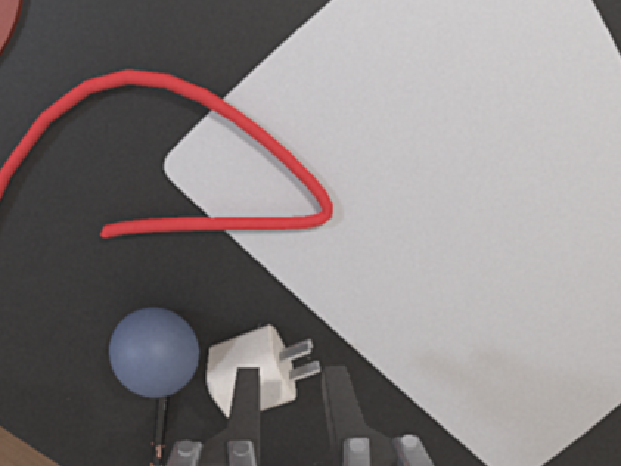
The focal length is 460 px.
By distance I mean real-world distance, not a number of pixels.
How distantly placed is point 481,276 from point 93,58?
21.4 centimetres

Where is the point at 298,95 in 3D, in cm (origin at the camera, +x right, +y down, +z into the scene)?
(-0.4, -5.7, 18.5)

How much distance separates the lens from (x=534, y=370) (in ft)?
0.88

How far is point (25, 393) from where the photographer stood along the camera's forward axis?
0.23 meters

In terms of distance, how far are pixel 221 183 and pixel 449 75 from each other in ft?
0.36

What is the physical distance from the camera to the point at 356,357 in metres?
0.25

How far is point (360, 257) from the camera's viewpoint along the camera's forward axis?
0.22 metres

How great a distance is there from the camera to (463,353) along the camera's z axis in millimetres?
253

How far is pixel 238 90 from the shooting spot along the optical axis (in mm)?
181

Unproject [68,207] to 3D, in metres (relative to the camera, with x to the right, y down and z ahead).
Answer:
(-0.111, -0.012, 0.192)

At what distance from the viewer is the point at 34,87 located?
0.554 ft

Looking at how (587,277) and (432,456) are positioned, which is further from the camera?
(432,456)

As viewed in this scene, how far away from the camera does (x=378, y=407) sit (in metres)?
0.26

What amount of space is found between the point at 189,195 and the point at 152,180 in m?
0.02

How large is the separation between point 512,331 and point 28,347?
27.9 centimetres
